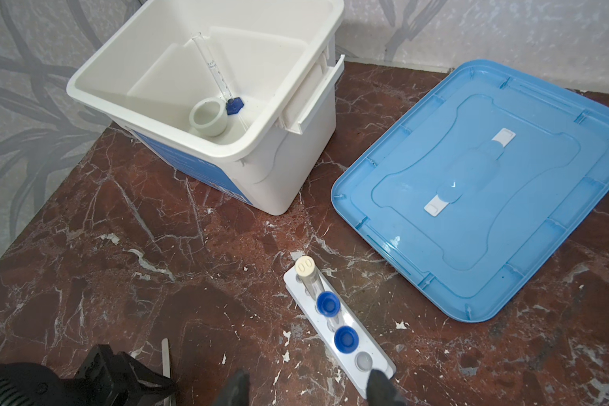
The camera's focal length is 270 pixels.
Between the small white cup located at (x=207, y=117) and the blue lid located at (x=478, y=182), how far is it?
458 millimeters
need width of the blue lid located at (x=478, y=182)
340 millimeters
